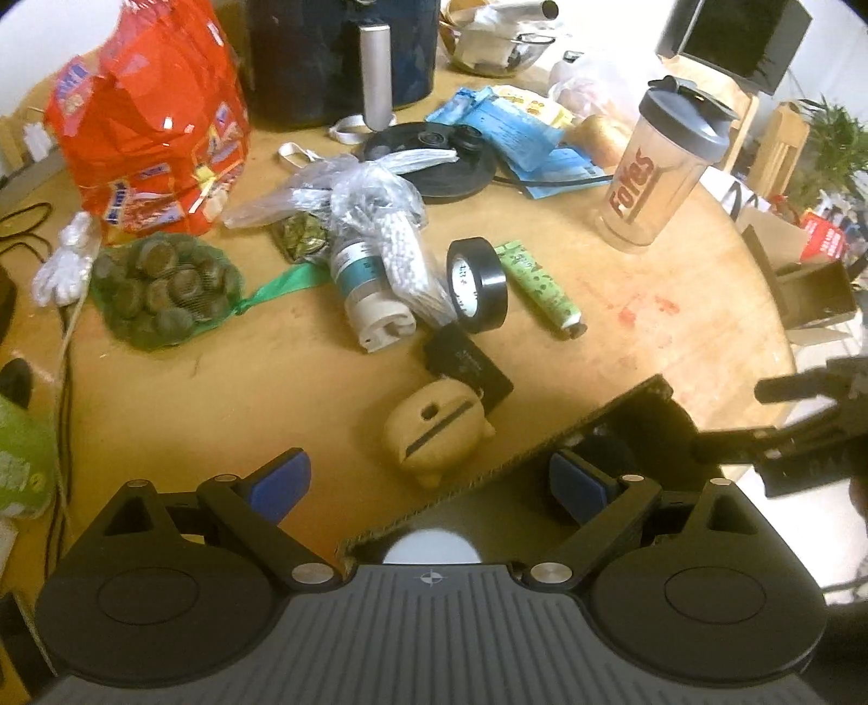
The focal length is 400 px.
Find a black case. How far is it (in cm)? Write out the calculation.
Pixel: (467, 364)
Opposite edges: (432, 335), (497, 404)
Span in the image = √((497 − 432)² + (404 − 335)²) = 95 px
Physical span ≈ 7.0 cm
Depth = focal length × physical span / span in the image = 400 × 7.0 / 95 = 29.5 cm
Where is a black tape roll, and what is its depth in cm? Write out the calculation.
Pixel: (478, 285)
Opposite edges: (467, 238), (486, 331)
Span in the image = √((486 − 467)² + (331 − 238)²) = 95 px
Physical span ≈ 6.9 cm
Depth = focal length × physical span / span in the image = 400 × 6.9 / 95 = 29.1 cm
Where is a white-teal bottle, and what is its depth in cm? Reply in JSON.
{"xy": [364, 288], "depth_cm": 27.6}
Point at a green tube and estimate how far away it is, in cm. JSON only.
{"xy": [543, 290], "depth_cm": 33.0}
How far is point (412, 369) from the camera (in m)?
0.306
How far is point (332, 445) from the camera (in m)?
0.274
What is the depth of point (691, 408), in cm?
31.7
